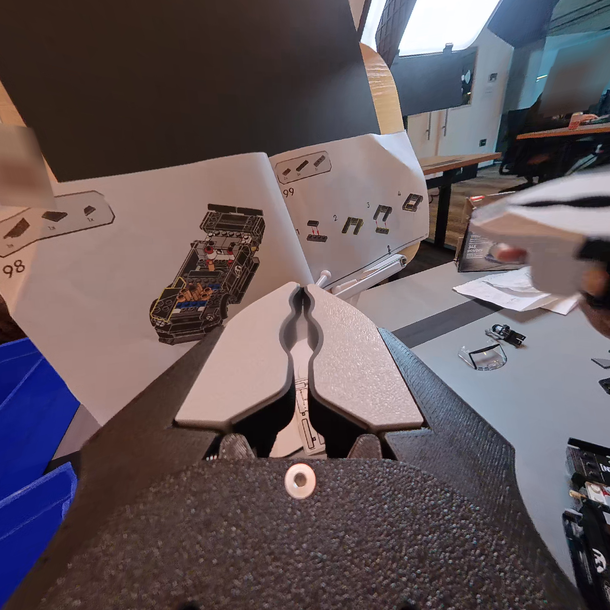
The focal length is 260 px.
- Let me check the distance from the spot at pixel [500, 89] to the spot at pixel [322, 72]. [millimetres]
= 6870
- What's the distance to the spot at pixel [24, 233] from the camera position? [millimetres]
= 122
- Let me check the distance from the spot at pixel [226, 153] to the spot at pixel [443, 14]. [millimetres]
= 403
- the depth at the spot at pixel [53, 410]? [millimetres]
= 348
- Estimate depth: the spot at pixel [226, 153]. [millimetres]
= 195
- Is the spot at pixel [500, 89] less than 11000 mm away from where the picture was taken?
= Yes
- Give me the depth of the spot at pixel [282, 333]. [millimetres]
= 93
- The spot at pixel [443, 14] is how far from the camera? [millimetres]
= 347
